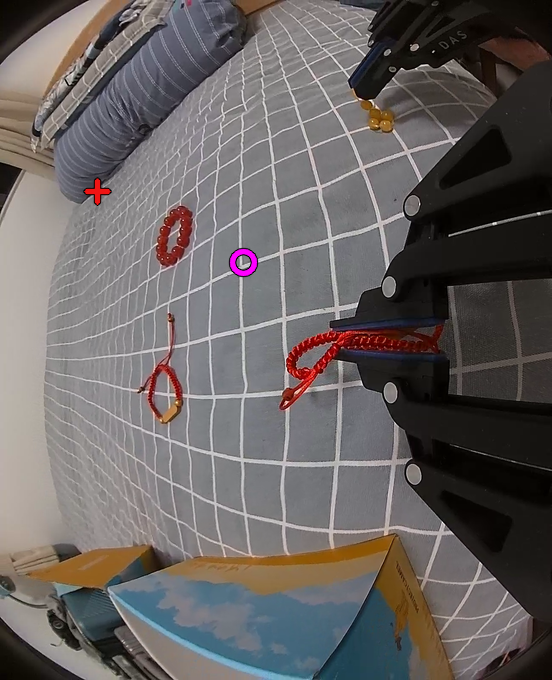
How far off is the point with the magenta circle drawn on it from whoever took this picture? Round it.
20 cm.
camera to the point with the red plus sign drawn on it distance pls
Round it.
Roughly 69 cm from the viewpoint.
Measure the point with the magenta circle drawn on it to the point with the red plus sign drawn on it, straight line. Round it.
Around 96 cm.
